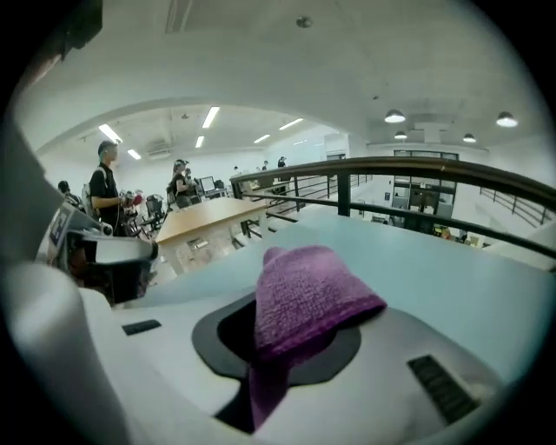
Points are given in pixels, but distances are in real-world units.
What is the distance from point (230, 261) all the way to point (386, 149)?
7121mm

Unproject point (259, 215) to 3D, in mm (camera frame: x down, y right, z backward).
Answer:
(-32, -149, -996)

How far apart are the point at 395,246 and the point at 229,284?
0.48 meters

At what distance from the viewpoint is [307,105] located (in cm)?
207.5

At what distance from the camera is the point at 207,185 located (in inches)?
138.56

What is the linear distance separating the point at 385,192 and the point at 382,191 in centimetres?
13.6

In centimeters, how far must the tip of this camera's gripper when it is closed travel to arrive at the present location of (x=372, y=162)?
59.8

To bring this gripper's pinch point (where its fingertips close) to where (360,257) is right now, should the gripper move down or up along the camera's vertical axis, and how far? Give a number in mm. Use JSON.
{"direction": "down", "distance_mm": 51}

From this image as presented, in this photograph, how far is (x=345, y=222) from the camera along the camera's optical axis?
20.65 inches

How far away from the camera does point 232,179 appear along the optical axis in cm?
163.8

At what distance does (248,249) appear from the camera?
43.3cm

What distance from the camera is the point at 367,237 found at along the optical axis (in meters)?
0.39

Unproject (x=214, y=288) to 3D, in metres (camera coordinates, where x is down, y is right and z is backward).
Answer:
(0.168, -0.158, -0.281)

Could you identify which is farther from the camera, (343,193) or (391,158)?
(343,193)

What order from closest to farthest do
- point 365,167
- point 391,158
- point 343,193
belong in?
point 391,158 → point 365,167 → point 343,193

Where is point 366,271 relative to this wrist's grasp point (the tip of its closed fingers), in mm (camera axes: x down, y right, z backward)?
(72, 215, -161)

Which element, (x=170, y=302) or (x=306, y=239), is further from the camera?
(x=306, y=239)

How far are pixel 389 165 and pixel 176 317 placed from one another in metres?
0.79

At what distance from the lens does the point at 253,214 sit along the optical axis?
95.9cm

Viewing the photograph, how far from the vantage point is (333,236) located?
17.18 inches

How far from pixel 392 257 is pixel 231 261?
1.507 ft

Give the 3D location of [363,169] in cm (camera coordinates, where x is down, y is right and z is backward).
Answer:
(-21.8, 36.8, -49.3)

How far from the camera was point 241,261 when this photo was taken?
1.225 ft

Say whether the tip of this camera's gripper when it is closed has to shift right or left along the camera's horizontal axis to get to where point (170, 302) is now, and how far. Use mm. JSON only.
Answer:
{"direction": "left", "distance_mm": 253}

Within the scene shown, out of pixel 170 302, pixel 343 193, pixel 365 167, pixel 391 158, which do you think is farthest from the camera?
pixel 343 193

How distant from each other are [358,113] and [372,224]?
14.820 feet
